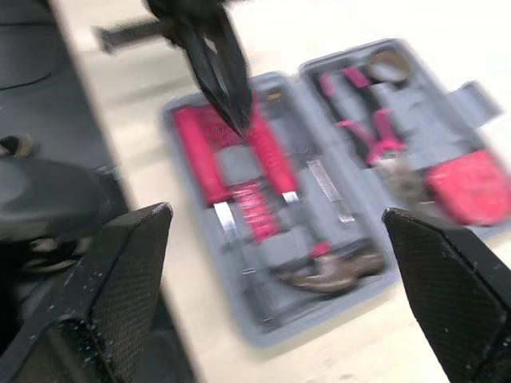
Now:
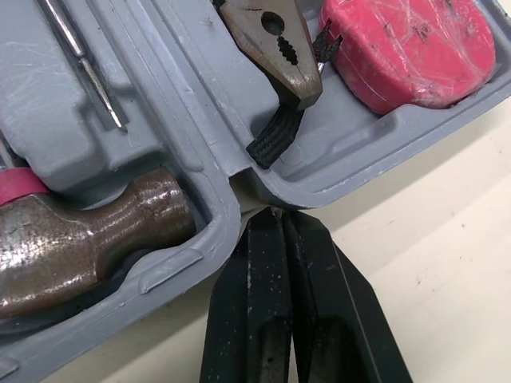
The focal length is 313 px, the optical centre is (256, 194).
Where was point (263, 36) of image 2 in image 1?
[403, 193]
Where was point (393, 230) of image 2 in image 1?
hidden
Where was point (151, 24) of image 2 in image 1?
[362, 192]
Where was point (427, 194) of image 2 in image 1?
hidden
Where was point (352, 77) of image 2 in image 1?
[441, 208]
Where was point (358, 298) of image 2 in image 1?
on the gripper
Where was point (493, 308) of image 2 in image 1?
out of view
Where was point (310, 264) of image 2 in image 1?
on the gripper
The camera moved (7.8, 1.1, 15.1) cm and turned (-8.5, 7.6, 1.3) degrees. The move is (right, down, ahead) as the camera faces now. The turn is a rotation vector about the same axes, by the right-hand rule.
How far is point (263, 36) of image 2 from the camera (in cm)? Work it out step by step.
In image 1: (403, 193)
Lens distortion: small
With the camera's turn undone = (403, 193) rotated by (8.5, -7.6, -1.3) degrees = (356, 145)
Disparity in y = 145 - 36 = 109 px
Pixels from centre = 145 - 194 = -49 px
Depth = (focal length * move down - pixels from centre * move ahead) / disparity = (313 * 1.1 - (-49) * 15.1) / 109 = (344.3 - (-739.9)) / 109 = 1084.2 / 109 = 9.9 cm
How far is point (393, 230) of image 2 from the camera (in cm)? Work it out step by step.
In image 1: hidden, so can't triangulate
Depth by eye: about 10.7 cm
